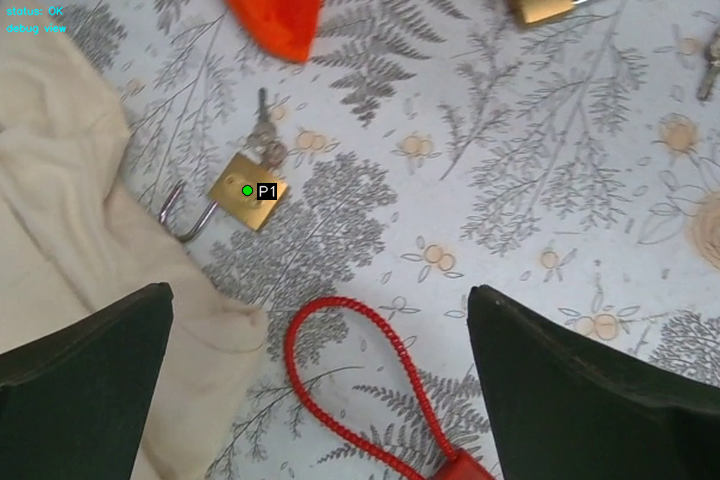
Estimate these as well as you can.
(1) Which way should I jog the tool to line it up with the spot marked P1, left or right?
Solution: Left.
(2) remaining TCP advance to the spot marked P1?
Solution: Around 0.117 m.
